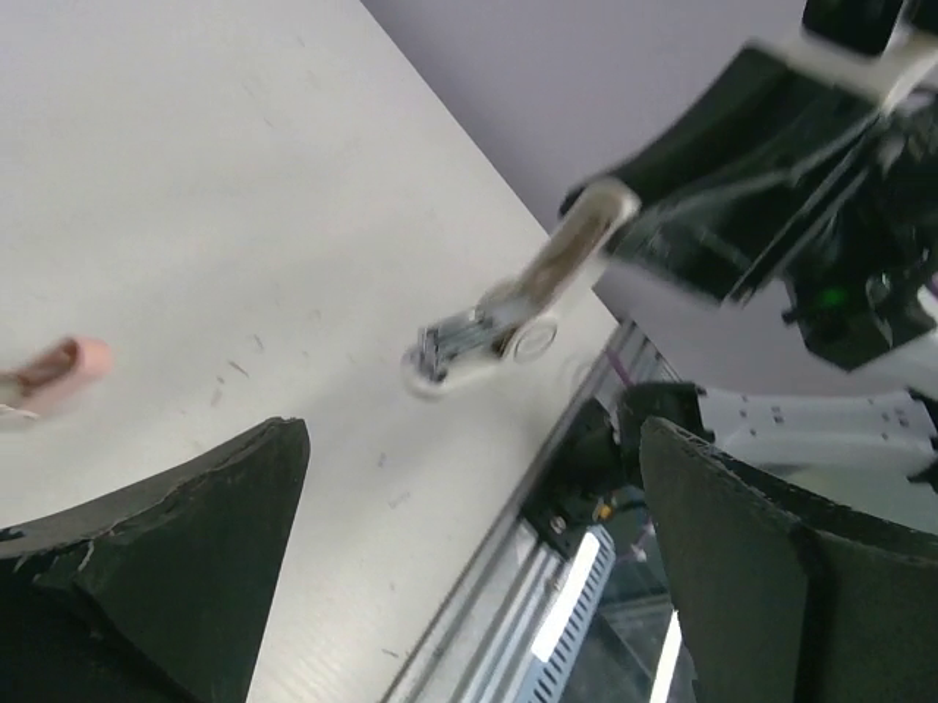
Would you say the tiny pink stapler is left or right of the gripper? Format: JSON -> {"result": "left"}
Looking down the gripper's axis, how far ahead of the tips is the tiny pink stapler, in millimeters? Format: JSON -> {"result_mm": 98}
